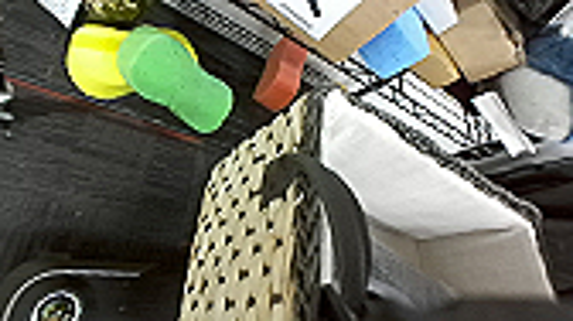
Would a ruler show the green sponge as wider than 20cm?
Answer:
no
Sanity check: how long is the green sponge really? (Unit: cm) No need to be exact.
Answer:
23
